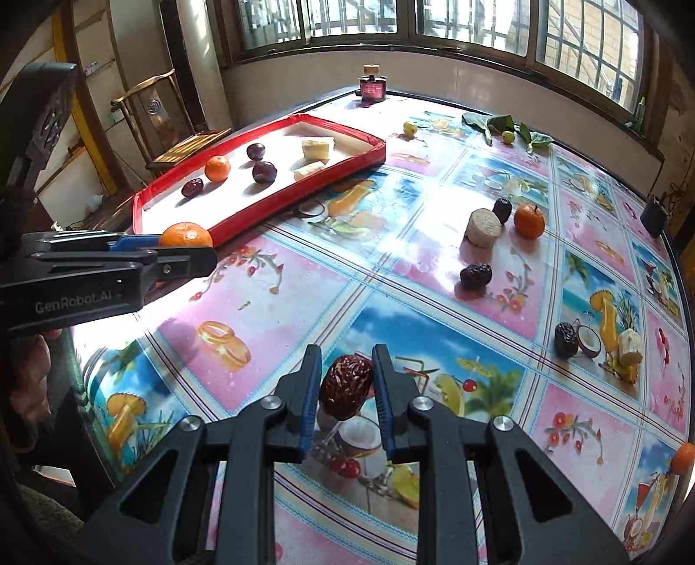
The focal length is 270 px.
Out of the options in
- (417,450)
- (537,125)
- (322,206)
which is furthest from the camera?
(537,125)

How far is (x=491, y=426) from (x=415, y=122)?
0.47 meters

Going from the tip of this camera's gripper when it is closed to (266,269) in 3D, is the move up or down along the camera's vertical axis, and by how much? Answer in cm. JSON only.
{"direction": "up", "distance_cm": 5.0}

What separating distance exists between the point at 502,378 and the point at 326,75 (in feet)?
5.08

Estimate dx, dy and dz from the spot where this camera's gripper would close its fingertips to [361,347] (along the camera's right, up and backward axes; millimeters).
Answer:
(10, -2, -35)

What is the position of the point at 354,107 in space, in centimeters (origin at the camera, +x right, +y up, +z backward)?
(2.0, 36.5, -45.7)

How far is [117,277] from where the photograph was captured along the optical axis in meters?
0.07

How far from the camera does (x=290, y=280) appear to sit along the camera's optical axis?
0.652 feet

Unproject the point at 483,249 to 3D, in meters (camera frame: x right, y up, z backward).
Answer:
(0.119, 0.032, -0.205)

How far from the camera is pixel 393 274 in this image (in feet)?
0.64

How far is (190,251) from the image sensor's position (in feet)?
0.43

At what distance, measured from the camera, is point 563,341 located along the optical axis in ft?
0.44

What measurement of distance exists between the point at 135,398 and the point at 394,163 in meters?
0.35

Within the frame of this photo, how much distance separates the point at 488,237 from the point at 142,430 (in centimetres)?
29.5

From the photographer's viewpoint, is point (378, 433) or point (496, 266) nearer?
point (378, 433)

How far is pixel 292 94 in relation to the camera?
1.28 meters

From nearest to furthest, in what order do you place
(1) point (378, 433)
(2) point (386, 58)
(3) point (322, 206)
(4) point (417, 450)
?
(4) point (417, 450), (1) point (378, 433), (3) point (322, 206), (2) point (386, 58)

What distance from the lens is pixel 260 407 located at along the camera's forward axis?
0.07m

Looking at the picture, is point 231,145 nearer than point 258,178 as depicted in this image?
No

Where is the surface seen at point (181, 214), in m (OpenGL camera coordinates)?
(-0.194, 0.085, -0.267)

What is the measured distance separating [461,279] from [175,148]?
1.68m

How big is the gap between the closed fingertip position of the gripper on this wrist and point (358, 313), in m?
0.05

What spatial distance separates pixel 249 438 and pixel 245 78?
200.1 centimetres

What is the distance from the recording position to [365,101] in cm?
48.3

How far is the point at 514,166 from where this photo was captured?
0.972 feet

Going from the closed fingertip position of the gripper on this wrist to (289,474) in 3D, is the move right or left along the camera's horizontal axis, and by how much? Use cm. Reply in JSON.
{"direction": "left", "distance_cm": 3.0}

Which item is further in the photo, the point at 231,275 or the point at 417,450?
the point at 231,275
